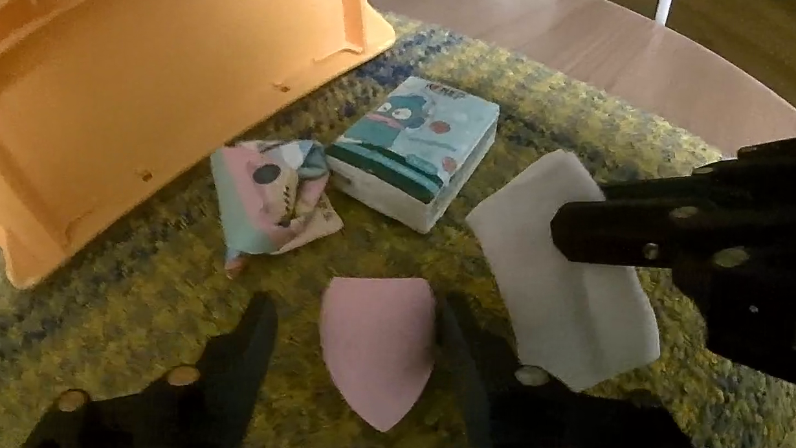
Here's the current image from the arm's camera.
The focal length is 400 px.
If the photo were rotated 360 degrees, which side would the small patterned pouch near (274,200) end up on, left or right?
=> left
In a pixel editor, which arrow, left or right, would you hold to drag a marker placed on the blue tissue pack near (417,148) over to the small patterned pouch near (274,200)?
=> left
